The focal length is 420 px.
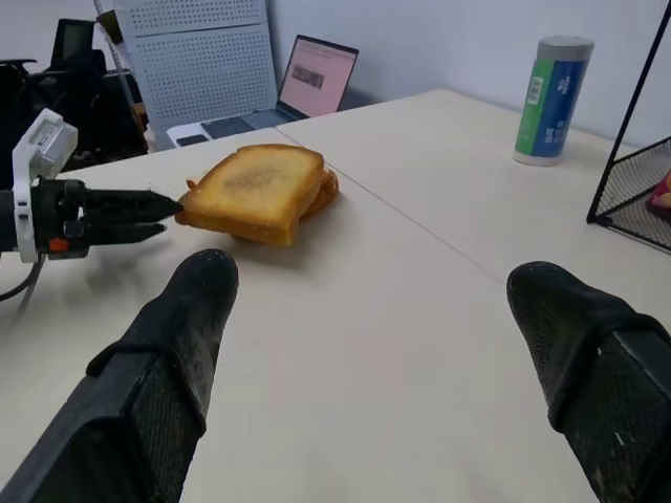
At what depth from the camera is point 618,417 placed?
0.065 m

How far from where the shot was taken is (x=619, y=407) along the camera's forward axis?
2.55 inches

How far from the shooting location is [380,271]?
0.377 meters

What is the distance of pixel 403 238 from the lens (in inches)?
16.52

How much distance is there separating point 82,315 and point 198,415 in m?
0.320

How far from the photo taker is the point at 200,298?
8.2 cm

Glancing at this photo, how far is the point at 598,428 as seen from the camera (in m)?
0.070

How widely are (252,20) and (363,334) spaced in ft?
4.866

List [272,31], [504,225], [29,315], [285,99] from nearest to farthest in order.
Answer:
[29,315] → [504,225] → [285,99] → [272,31]

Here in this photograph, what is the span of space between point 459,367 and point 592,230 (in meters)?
0.244

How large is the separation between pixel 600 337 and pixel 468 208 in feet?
1.359

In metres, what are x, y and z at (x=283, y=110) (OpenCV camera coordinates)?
(-0.151, -0.442, 1.290)

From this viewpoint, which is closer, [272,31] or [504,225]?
[504,225]

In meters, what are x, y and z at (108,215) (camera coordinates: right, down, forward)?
(-0.190, -0.031, 0.349)

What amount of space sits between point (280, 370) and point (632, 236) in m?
0.367

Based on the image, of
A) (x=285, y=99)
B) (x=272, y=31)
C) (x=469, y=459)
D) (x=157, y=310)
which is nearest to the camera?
(x=157, y=310)

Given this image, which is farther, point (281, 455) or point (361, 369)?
point (361, 369)

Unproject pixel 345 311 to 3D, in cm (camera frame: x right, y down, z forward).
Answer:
(1.1, 4.8, 33.6)

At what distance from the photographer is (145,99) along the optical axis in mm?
1446

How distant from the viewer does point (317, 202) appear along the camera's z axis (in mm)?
460

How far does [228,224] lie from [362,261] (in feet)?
0.428

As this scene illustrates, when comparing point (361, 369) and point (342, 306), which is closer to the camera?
point (361, 369)

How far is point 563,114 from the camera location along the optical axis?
1.654ft
